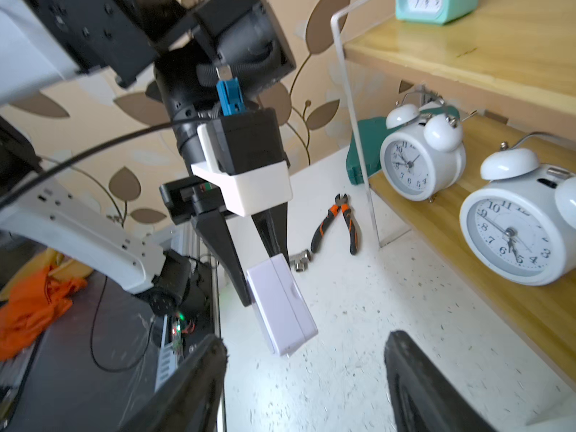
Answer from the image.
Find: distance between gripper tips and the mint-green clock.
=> About 9.1 inches
